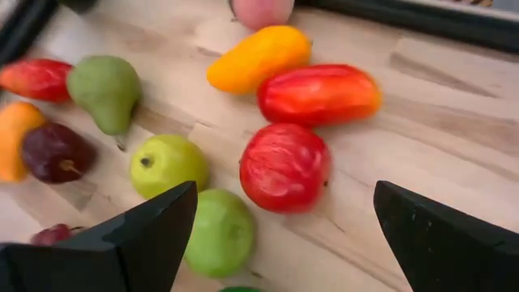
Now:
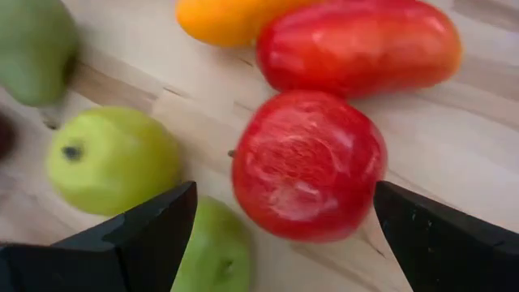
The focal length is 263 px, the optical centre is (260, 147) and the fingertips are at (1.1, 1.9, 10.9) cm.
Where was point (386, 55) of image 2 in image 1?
[332, 100]
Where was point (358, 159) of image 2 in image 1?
[309, 160]
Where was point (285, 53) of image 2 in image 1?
[273, 100]
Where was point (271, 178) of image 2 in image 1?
[260, 171]
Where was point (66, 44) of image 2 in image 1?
[133, 95]
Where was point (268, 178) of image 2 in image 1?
[258, 172]
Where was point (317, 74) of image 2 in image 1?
[292, 112]
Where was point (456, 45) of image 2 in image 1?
[376, 93]
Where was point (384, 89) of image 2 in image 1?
[335, 120]
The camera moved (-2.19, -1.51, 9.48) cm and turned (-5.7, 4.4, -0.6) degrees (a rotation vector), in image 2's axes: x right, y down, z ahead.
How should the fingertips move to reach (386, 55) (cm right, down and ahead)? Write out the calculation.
In image 1: (332, 100)
Lens distortion: small
Without the rotation = (332, 100) rotated by (5.7, -4.4, 0.6) degrees = (313, 74)
Parallax in x = 313 - 386 = -73 px
Pixels from centre = 313 - 260 = 53 px
Depth = (focal length * move right - pixels from centre * move ahead) / parallax = (263 * (-2.19) - 53 * 9.48) / (-73) = (-575.97 - 502.44) / (-73) = -1078.41 / (-73) = 14.8 cm
Right of the camera = (x - centre x) * depth / focal length = (386 - 260) * 14.8 / 263 = 7.1 cm
Down from the camera = (y - centre y) * depth / focal length = (55 - 147) * 14.8 / 263 = -5.2 cm
Offset = (right, down, depth) - fingertips = (7.1, -5.2, 14.8) - (1.1, 1.9, 10.9) = (6.0, -7.1, 3.9) cm
Between the fingers? no
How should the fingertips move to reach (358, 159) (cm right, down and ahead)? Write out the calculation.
In image 1: (309, 160)
Lens distortion: small
Without the rotation = (309, 160) rotated by (5.7, -4.4, 0.6) degrees = (288, 134)
Parallax in x = 288 - 358 = -70 px
Pixels from centre = 288 - 260 = 28 px
Depth = (focal length * move right - pixels from centre * move ahead) / parallax = (263 * (-2.19) - 28 * 9.48) / (-70) = (-575.97 - 265.44) / (-70) = -841.41 / (-70) = 12.0 cm
Right of the camera = (x - centre x) * depth / focal length = (358 - 260) * 12.0 / 263 = 4.5 cm
Down from the camera = (y - centre y) * depth / focal length = (159 - 147) * 12.0 / 263 = 0.5 cm
Offset = (right, down, depth) - fingertips = (4.5, 0.5, 12.0) - (1.1, 1.9, 10.9) = (3.4, -1.4, 1.1) cm
Between the fingers? maybe
